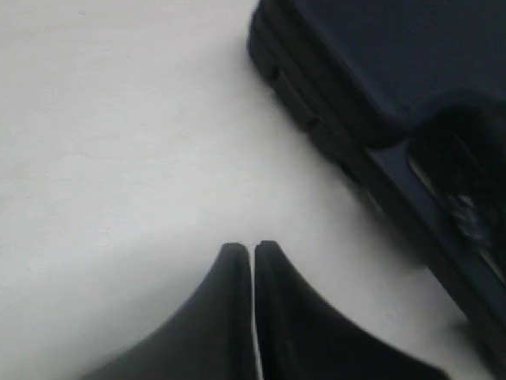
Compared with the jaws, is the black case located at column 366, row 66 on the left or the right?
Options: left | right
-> right
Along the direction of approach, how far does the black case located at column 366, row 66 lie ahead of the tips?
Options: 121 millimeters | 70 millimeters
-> 70 millimeters
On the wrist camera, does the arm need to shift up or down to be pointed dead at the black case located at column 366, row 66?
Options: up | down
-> up
